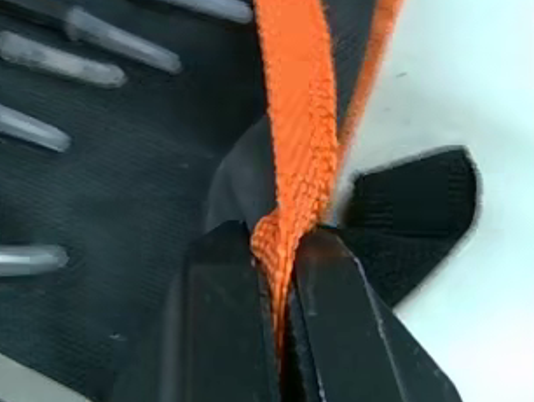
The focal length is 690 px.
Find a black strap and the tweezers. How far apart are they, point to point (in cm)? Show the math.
Black strap: pixel (407, 214), depth ≈ 12.1 cm
Tweezers: pixel (82, 25), depth ≈ 15.1 cm
Gap in the image plane ≈ 7.3 cm
Depth gap = 15.1 - 12.1 = 3.0 cm
Straight-line distance = sqrt(gap in the image plane^2 + depth gap^2) = sqrt(7.3^2 + 3.0^2) = 7.9 cm
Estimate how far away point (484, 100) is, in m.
0.144
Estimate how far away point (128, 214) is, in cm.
12.7
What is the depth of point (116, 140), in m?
0.136
